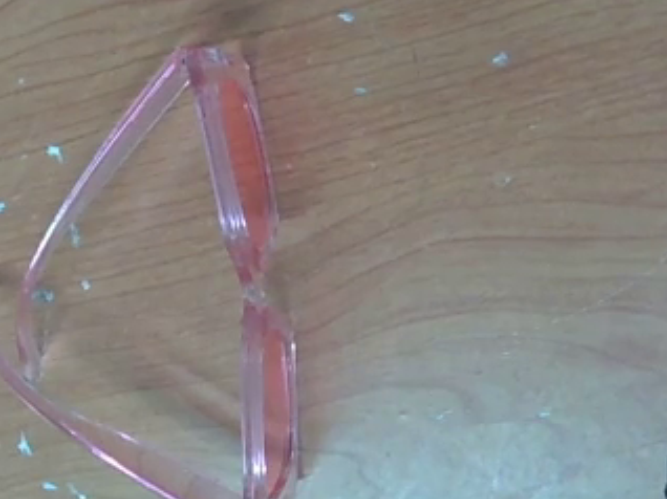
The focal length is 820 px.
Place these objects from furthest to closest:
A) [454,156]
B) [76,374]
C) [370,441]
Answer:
[76,374]
[370,441]
[454,156]

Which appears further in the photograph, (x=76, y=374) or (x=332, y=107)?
(x=76, y=374)

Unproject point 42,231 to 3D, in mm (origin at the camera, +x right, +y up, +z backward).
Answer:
(-105, 6, -291)

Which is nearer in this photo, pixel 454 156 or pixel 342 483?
pixel 454 156

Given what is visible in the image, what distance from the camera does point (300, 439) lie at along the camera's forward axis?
276 mm

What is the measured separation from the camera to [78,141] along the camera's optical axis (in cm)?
28.1

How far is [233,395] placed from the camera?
0.280 m

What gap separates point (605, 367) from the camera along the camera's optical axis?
0.246 metres

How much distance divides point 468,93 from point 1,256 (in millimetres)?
179

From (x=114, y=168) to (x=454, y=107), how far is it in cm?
11.8

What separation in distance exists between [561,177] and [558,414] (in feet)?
0.228

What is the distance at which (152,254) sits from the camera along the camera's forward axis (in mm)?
280

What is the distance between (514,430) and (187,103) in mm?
145

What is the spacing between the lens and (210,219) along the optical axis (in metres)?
0.272

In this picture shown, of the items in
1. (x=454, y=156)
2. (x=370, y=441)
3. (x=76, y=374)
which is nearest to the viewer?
(x=454, y=156)

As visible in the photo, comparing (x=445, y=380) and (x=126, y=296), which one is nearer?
(x=445, y=380)

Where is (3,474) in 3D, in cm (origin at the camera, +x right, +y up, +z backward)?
(-12.6, -8.6, -31.2)

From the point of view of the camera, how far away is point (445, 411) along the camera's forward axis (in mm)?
261

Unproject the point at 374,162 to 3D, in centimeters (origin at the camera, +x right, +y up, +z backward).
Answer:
(1.2, 2.7, -25.4)

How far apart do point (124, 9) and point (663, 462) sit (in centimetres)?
21.7

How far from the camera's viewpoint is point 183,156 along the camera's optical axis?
271 mm

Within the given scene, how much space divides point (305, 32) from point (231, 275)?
83 millimetres

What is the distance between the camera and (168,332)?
0.928ft
